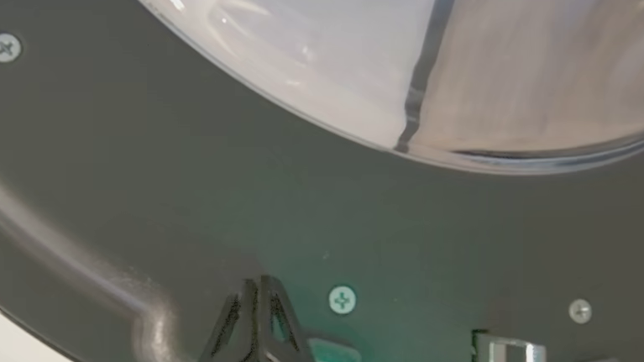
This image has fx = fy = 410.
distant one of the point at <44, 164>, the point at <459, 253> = point at <459, 253>
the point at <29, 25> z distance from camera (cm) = 11.0
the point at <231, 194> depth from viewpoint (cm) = 12.3
